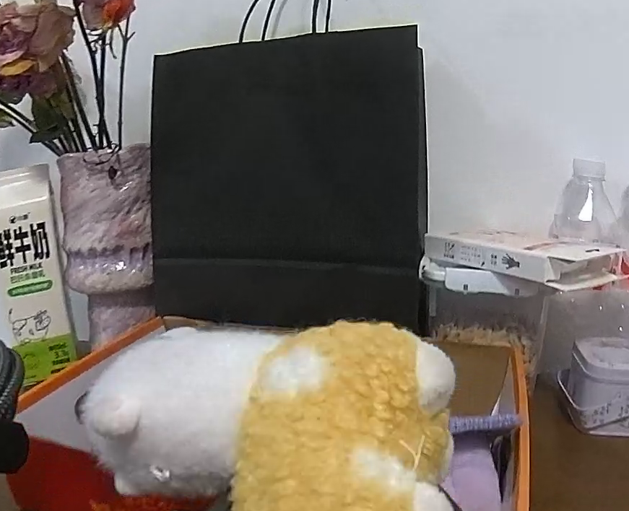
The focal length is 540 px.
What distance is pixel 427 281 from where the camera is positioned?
1.423 feet

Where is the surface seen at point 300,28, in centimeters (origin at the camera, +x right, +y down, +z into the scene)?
(-1.7, -24.4, 53.6)

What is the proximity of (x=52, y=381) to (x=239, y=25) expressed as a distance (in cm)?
41.0

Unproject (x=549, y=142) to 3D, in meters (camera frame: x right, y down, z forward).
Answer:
(0.225, -0.119, 0.486)

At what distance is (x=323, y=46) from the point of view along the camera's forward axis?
0.42m

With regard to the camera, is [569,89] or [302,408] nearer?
[302,408]

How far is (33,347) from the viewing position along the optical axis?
0.52 metres

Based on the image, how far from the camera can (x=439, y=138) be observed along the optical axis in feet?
1.70

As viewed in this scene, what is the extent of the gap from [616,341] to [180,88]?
0.46 meters

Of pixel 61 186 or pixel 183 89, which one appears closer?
pixel 183 89

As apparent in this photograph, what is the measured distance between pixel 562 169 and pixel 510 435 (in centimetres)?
31.4

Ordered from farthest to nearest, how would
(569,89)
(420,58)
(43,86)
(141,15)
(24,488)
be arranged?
(141,15) > (569,89) > (43,86) > (420,58) > (24,488)

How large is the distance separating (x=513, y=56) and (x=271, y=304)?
0.34m

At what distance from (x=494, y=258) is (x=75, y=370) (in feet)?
1.10

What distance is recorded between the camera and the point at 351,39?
41.2cm

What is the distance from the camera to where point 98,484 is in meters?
0.26

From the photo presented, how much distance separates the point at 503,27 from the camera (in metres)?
0.48

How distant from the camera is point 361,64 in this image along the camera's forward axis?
41.2cm

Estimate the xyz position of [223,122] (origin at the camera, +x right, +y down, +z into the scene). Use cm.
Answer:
(-8.0, -12.0, 46.2)

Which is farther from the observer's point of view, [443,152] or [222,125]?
[443,152]

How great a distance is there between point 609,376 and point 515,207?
19.7 centimetres

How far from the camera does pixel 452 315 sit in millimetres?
450

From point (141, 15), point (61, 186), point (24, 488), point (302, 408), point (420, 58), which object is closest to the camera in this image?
point (302, 408)
